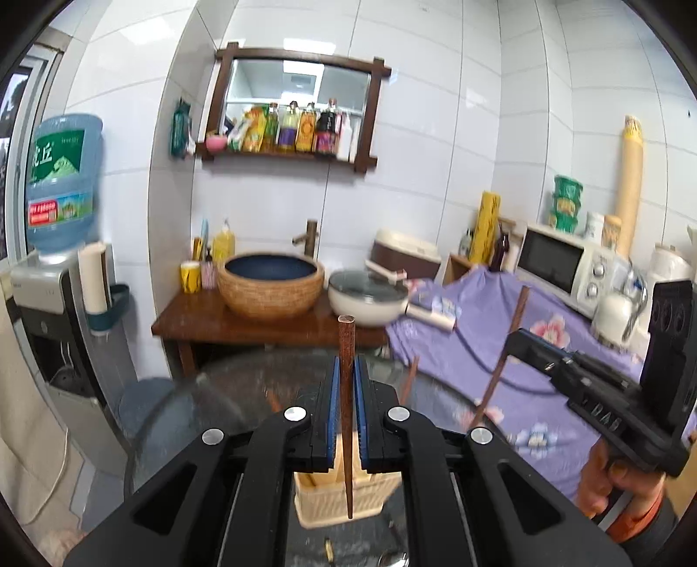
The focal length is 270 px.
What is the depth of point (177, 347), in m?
0.850
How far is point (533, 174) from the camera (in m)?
0.947
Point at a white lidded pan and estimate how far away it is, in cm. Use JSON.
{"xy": [368, 297], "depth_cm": 83.6}
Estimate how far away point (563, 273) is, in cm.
75.7
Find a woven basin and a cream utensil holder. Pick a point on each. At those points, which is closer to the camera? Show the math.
Woven basin: at (270, 283), depth ≈ 75.7 cm
Cream utensil holder: at (340, 497), depth ≈ 24.7 cm
Depths: 24.7 < 75.7
Closer to the camera: cream utensil holder
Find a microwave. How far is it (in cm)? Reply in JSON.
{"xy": [562, 262], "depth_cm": 76.6}
